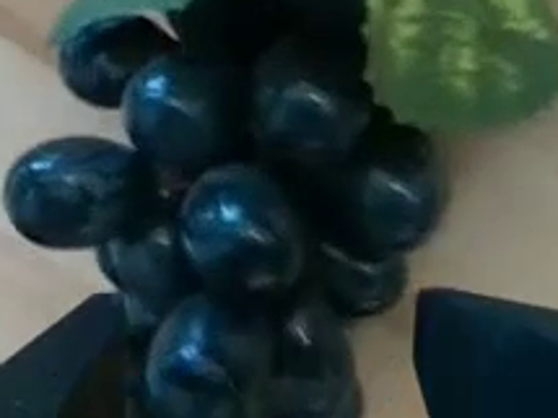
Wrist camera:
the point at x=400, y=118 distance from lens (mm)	120
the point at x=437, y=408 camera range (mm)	102
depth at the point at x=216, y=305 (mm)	121
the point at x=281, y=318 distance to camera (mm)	126
